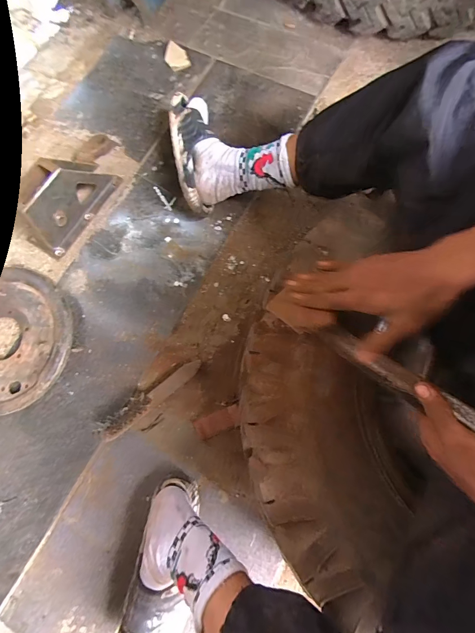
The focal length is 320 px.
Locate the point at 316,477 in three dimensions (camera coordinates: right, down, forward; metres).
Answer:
(0.102, 0.206, 0.412)

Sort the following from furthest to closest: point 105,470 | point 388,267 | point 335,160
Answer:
point 105,470 → point 335,160 → point 388,267

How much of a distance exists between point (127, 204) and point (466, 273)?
0.671 metres

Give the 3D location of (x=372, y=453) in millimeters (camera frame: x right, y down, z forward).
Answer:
(182, 185, 432)

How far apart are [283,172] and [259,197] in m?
0.148

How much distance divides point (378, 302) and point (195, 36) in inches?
35.42

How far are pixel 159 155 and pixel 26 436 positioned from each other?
0.665m

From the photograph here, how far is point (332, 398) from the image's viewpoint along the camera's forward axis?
17.20 inches

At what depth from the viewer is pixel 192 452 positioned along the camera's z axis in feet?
2.011

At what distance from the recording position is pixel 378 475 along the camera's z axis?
423 mm

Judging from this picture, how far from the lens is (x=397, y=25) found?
2.411 feet

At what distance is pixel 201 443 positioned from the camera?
62.3 cm

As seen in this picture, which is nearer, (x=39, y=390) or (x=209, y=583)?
(x=209, y=583)

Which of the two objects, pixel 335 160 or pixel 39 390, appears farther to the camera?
pixel 39 390

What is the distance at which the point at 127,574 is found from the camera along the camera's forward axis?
0.565m

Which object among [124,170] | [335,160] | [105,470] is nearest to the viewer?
[335,160]

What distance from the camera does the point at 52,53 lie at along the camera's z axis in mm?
832

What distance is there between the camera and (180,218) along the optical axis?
2.373 feet

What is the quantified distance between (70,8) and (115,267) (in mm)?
756

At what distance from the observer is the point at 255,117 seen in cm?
76.7

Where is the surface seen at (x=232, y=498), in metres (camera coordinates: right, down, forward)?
(-0.010, 0.338, 0.595)

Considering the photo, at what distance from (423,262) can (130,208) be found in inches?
24.51

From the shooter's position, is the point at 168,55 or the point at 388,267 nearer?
the point at 388,267
